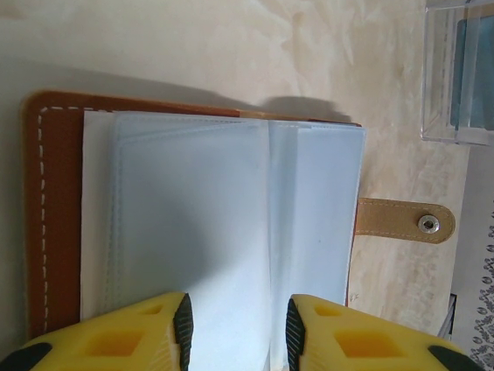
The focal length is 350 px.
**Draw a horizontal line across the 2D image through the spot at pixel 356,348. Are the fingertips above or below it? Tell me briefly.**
The fingertips appear above the spot at pixel 356,348 in the 2D image.

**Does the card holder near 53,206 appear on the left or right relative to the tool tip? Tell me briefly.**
The answer is left.

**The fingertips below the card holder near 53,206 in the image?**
Yes.

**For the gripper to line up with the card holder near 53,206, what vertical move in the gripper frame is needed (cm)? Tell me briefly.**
Roughly 3.8 centimeters up.

